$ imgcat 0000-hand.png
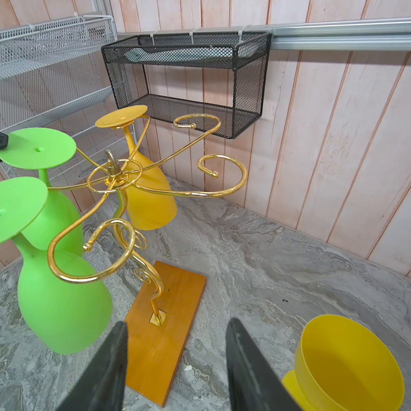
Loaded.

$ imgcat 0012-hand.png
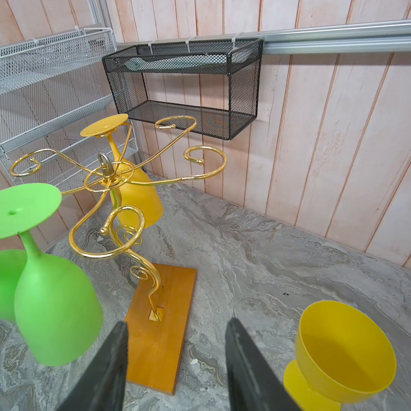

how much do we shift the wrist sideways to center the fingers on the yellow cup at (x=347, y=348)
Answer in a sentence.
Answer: Compared with the fingertips, the yellow cup at (x=347, y=348) sits off to the side by 21.0 centimeters right.
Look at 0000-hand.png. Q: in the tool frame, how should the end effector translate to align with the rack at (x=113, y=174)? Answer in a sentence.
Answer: The horizontal and vertical correction to target the rack at (x=113, y=174) is 6.4 centimeters left and 0.9 centimeters up.
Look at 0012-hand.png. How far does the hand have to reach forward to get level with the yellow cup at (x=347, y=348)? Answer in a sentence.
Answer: The gripper's remaining advance to be level with the yellow cup at (x=347, y=348) is 11.6 centimeters.
